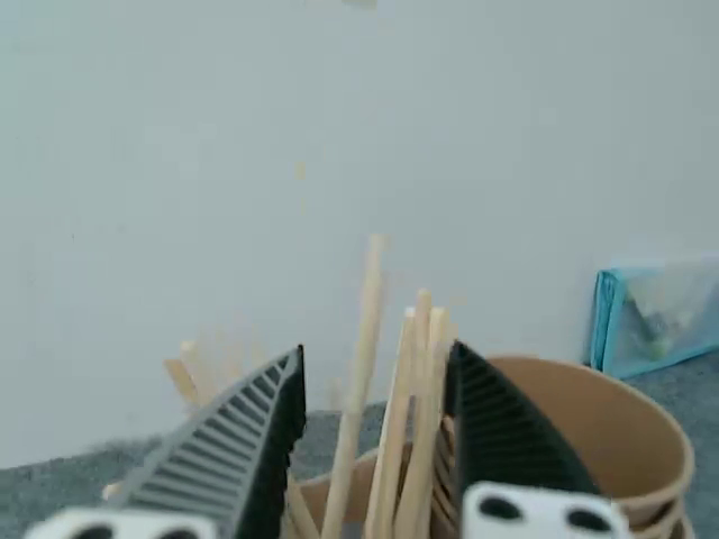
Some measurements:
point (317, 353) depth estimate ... 412 mm
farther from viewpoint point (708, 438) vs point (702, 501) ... point (708, 438)
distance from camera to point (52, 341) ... 345 mm
